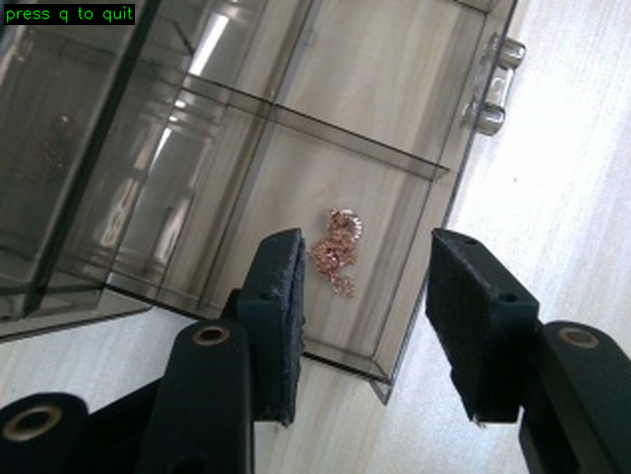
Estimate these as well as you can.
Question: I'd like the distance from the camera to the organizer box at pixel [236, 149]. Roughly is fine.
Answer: around 16 centimetres

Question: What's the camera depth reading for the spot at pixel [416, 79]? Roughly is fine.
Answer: around 17 centimetres

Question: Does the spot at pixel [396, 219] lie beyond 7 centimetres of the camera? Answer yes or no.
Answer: yes

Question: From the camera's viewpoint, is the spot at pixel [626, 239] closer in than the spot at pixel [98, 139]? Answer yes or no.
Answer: no

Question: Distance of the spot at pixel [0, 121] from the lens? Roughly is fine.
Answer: around 7 centimetres

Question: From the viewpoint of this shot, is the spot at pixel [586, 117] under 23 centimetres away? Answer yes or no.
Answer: yes

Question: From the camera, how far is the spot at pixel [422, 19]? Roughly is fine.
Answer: around 17 centimetres

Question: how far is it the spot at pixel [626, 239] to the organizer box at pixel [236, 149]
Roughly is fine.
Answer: around 15 centimetres

